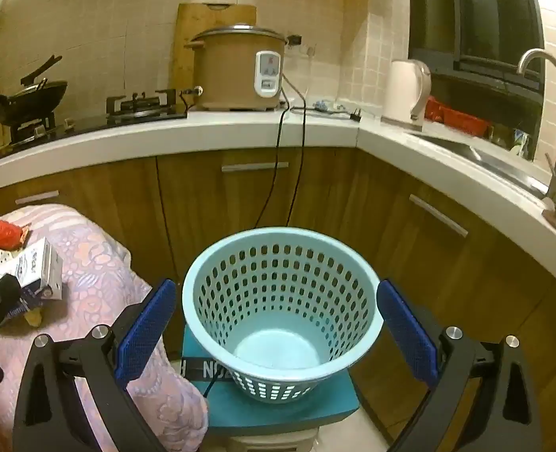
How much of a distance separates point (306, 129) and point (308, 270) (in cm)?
28.1

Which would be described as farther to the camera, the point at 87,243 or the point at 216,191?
the point at 216,191

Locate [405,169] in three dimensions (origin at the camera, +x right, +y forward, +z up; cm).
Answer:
(24.4, 41.3, 10.5)

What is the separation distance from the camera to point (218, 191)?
500 millimetres

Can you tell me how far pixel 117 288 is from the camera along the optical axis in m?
0.225

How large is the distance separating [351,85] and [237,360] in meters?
1.120

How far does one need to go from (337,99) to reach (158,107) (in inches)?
32.95

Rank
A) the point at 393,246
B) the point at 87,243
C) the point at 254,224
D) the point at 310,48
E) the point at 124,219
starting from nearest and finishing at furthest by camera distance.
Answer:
the point at 87,243 < the point at 124,219 < the point at 393,246 < the point at 254,224 < the point at 310,48

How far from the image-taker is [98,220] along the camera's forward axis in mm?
423

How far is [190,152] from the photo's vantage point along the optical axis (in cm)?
42.9

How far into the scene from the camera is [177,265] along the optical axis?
557 mm

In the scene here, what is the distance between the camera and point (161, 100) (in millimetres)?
607

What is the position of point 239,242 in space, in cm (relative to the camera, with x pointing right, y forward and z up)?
(-6.3, 40.3, -2.8)

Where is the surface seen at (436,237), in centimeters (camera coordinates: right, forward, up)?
(29.0, 38.2, -2.4)

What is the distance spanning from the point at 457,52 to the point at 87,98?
1.558m

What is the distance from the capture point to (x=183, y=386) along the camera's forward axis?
8.82 inches

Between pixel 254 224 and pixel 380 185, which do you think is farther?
pixel 254 224

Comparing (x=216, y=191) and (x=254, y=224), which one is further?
(x=254, y=224)

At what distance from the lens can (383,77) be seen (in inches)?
34.07

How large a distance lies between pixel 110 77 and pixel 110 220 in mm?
683

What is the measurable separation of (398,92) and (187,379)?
0.974 metres

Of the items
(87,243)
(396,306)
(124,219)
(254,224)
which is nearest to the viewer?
(396,306)

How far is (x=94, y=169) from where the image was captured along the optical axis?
14.45 inches
